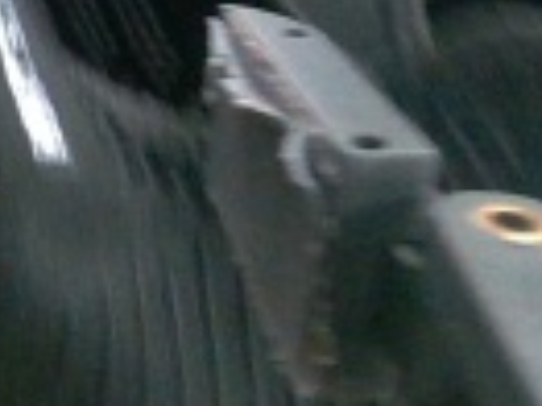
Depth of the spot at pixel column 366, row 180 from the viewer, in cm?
9.0
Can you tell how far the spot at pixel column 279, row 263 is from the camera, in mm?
103
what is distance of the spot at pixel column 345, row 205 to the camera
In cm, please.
9.1
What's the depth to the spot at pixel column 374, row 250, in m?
0.093
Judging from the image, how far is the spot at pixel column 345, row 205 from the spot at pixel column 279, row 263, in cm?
1.5
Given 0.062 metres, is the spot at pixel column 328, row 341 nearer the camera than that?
no
